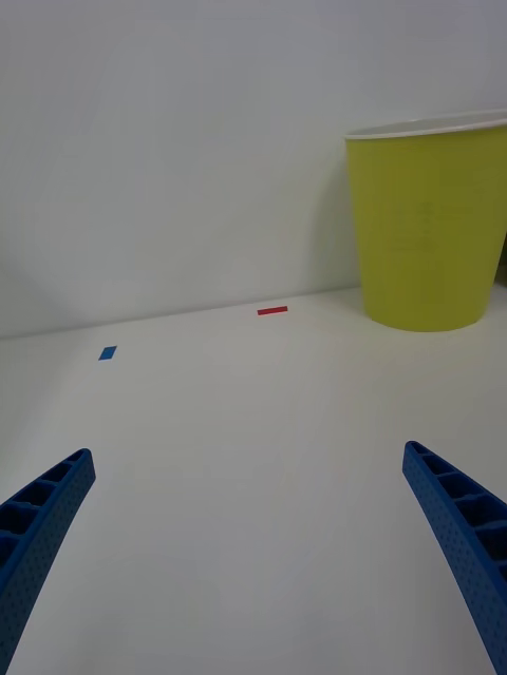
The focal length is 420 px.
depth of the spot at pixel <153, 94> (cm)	52.3
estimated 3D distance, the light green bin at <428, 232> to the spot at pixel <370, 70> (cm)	24.2
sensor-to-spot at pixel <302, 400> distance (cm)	43.3
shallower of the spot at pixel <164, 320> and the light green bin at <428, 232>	light green bin at <428, 232>
